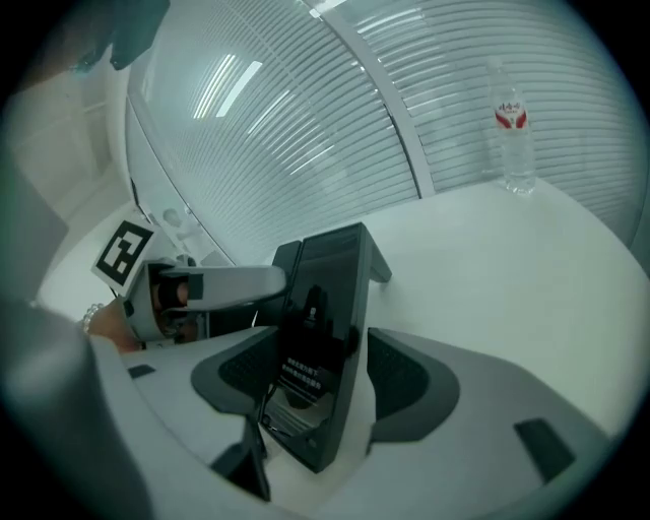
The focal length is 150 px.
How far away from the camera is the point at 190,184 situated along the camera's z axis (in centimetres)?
61.8

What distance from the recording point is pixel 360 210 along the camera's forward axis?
434 millimetres

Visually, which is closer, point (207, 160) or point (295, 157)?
point (295, 157)

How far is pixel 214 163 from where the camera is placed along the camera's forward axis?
483 mm

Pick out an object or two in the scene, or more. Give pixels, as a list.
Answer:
- clear water bottle [512,126]
- telephone [320,345]

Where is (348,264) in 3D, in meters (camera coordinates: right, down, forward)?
(0.015, 0.005, 0.100)

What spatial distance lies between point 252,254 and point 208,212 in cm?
34.5

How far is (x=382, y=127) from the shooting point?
10.82 inches

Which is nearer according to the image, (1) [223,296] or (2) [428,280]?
(1) [223,296]

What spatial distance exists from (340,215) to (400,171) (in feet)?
0.701

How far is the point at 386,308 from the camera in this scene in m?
0.206

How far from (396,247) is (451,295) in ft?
0.439

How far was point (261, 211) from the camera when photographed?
0.574 m

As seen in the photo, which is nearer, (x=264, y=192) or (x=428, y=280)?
(x=428, y=280)

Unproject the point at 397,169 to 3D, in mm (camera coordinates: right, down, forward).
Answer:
(175, -214, 324)

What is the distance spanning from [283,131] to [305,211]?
0.832ft

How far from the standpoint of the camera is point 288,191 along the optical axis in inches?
18.61

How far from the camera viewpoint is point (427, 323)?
160mm
